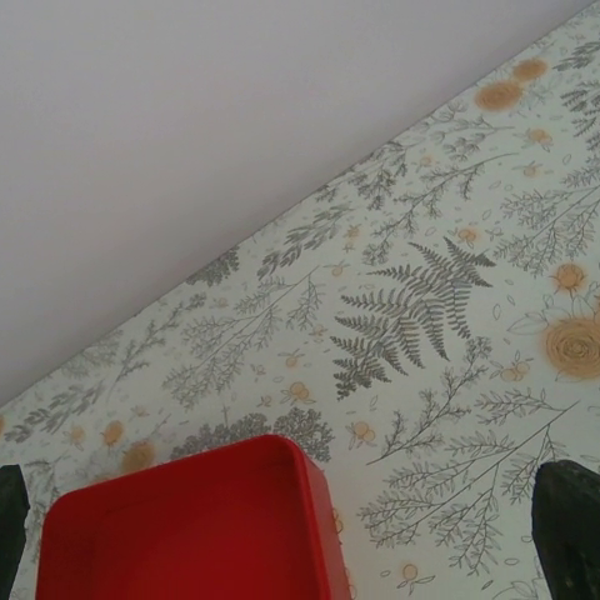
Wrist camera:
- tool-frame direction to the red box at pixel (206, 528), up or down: down
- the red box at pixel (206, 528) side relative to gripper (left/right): left
